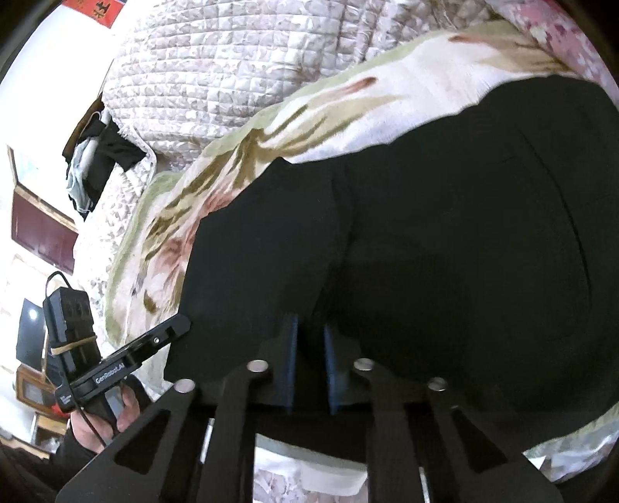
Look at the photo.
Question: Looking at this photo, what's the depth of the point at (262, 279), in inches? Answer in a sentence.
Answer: The distance from the camera to the point at (262, 279) is 6.6 inches.

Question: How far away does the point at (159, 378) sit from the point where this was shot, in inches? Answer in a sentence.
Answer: In camera coordinates, the point at (159, 378) has a depth of 9.2 inches.

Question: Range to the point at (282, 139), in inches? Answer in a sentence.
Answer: The distance between the lens and the point at (282, 139) is 11.4 inches.

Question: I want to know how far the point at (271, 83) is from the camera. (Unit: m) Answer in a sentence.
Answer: The point at (271, 83) has a depth from the camera of 0.356 metres.

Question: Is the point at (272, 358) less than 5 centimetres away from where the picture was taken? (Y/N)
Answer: N.

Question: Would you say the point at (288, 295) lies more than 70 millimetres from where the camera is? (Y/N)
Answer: Y.

